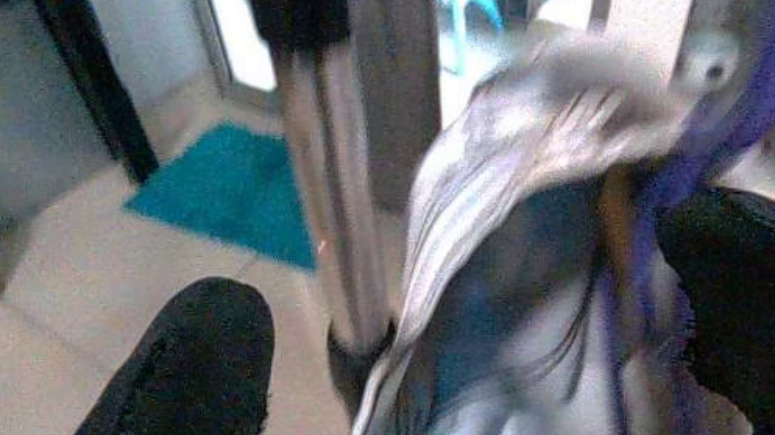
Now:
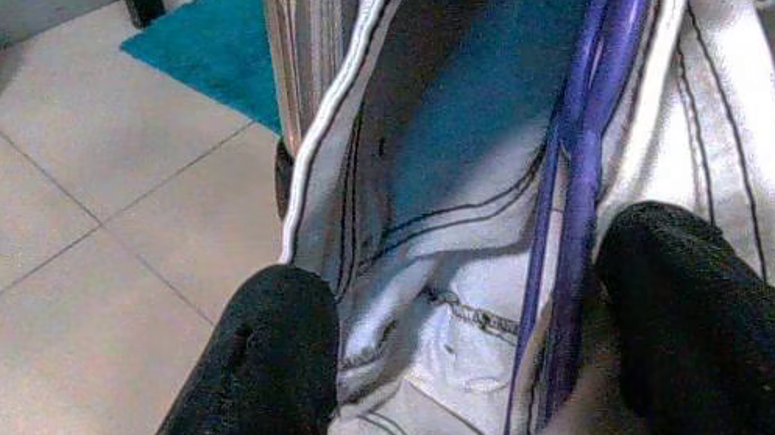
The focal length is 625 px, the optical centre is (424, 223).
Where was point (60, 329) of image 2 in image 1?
out of view
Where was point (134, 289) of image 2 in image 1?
out of view
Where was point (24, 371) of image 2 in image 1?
out of view
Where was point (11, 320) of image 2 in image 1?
out of view
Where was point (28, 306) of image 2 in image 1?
out of view
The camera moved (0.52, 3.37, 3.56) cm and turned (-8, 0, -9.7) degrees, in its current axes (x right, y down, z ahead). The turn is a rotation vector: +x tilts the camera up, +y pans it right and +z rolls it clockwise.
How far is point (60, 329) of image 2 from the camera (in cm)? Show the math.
Same point in image 1: out of view, so can't triangulate
Depth: about 93.4 cm
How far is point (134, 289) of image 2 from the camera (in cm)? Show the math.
Same point in image 1: out of view, so can't triangulate
Depth: about 97.3 cm
